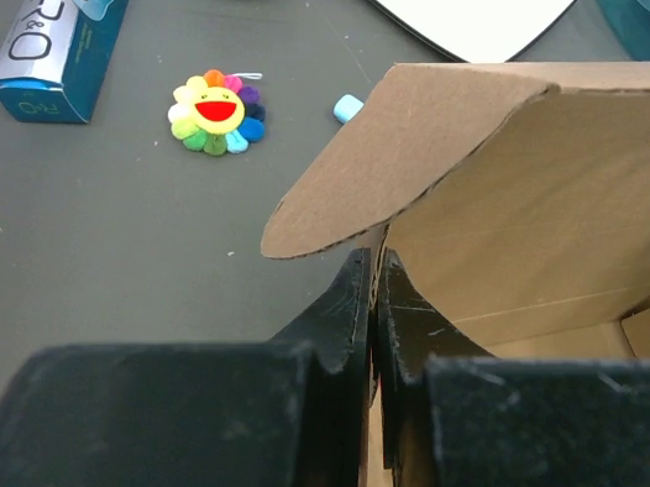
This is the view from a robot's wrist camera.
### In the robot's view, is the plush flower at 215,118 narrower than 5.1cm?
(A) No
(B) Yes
A

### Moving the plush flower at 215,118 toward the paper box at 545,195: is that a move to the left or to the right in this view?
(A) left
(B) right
B

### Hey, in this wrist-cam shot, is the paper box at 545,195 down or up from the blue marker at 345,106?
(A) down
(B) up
A

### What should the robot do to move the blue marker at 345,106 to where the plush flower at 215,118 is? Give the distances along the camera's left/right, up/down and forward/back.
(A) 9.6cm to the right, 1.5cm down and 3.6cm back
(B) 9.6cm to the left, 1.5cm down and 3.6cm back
B

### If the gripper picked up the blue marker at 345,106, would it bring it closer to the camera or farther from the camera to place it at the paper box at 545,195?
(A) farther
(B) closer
B

